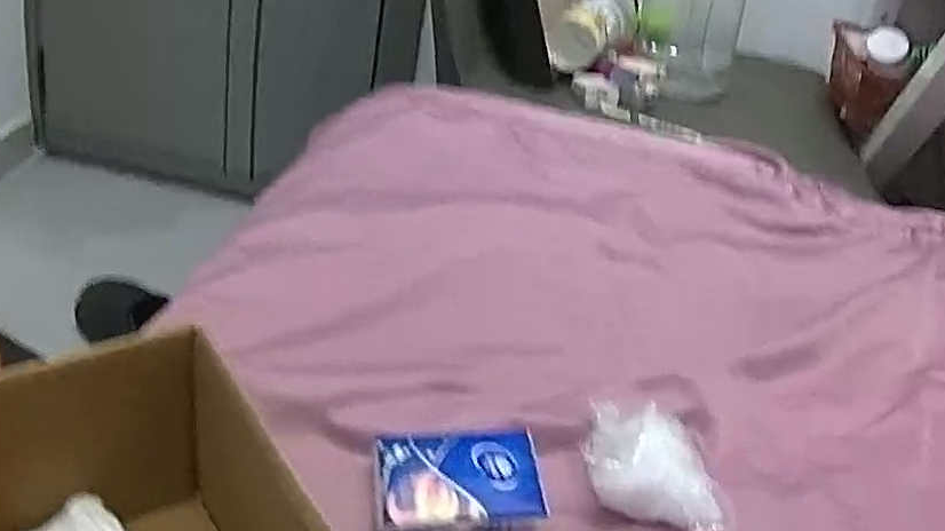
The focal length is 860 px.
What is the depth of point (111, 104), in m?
1.36
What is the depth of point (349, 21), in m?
1.21
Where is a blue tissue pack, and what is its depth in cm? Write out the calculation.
Position in the image: (444, 485)
Edges: (377, 492), (541, 485)
Size in pixels = √((541 - 377)² + (492 - 485)²) = 164 px
True size ≈ 7.3 cm
Distance from the camera = focal length × true size / size in pixels = 860 × 7.3 / 164 = 38.3 cm
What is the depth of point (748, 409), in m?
0.47
